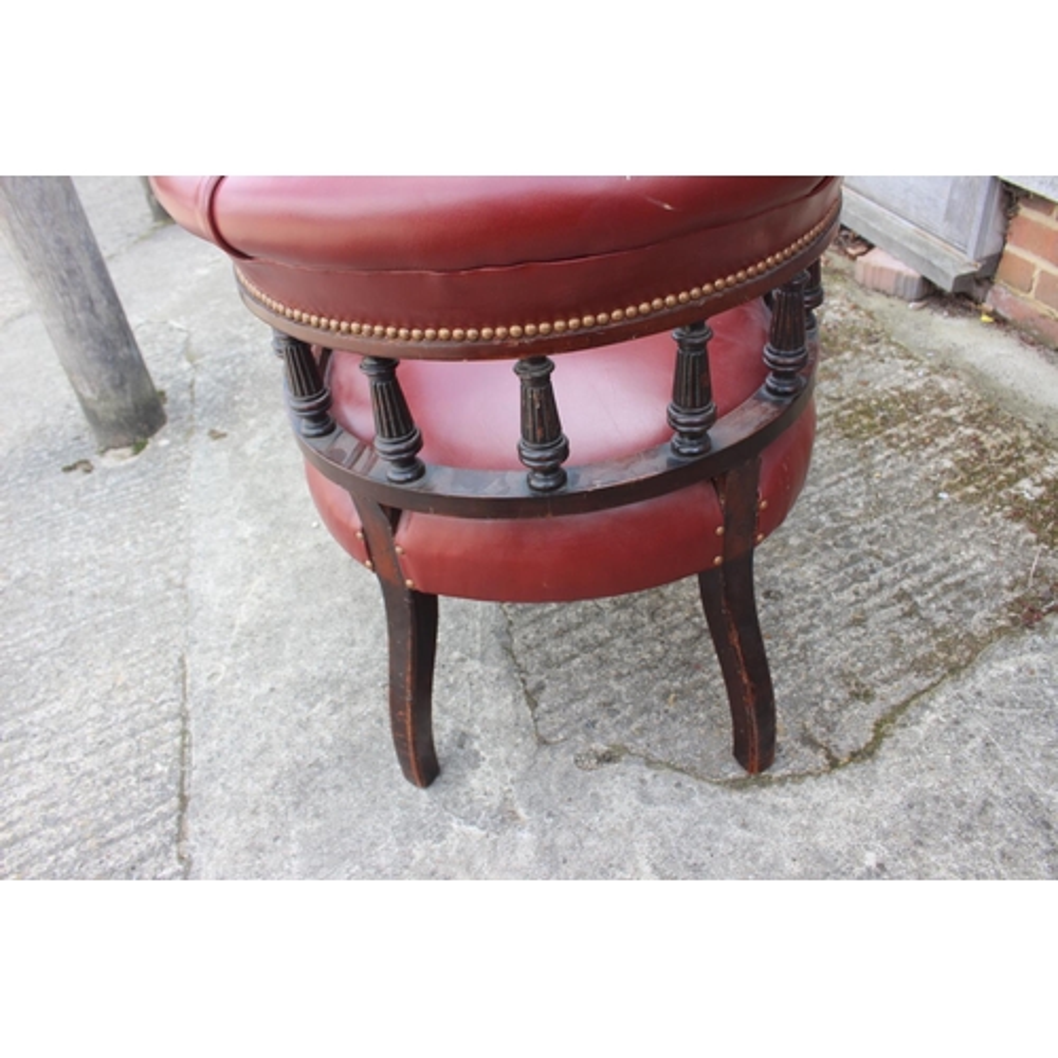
**How far apart are the curved chair leg at 741,625 and the red leather tub chair at 578,405 in real space, point to point?**
0.33 meters

**Need depth of the curved chair leg at 741,625 from the camera.**
1.53 meters

**would the curved chair leg at 741,625 be more than 0.12 meters across
Yes or no?**
no

**Is the red leather tub chair more than 0.2 meters in width? Yes or no?**
yes

**What is the real-world size of the curved chair leg at 741,625 at its longest?**
0.33 meters

